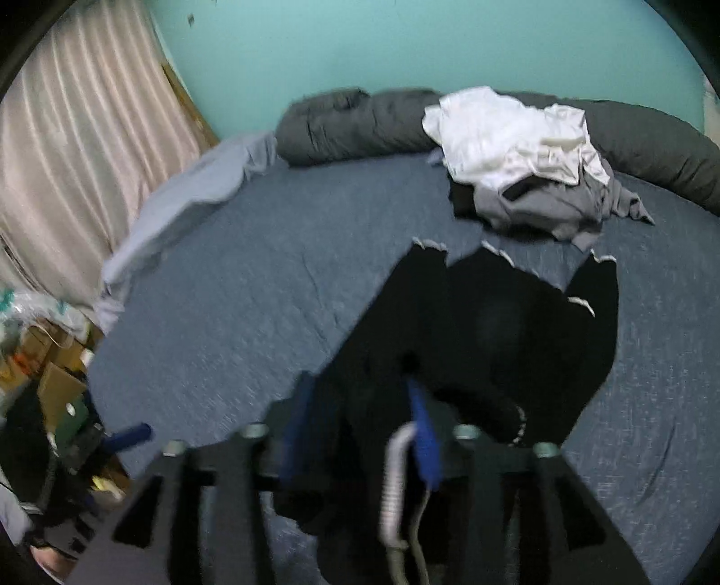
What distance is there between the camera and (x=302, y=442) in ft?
0.26

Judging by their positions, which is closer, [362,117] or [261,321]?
[261,321]

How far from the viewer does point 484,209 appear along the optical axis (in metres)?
0.40

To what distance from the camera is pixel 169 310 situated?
58.7 centimetres

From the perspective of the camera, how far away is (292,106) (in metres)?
0.82

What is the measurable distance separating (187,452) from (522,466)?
0.339 feet

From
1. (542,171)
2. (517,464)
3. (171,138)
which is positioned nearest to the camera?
(517,464)

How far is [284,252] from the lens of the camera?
0.58m

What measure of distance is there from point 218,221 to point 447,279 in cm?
81.9

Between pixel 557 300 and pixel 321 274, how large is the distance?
38.5cm

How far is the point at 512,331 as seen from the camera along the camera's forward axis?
0.29 m

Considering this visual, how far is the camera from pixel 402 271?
0.42 m

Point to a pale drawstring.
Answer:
(391, 485)

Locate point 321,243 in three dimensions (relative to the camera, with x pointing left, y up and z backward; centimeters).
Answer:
(7.9, 13.7, -56.3)

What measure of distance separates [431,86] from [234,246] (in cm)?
95.6

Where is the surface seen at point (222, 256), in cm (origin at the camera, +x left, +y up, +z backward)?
(36.3, 13.9, -66.6)

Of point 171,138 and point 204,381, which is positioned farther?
point 171,138

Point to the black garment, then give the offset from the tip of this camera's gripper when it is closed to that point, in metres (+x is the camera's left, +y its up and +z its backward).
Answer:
(495, 324), offset (-0.163, 0.017, -0.176)

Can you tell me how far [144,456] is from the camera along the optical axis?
1.086ft
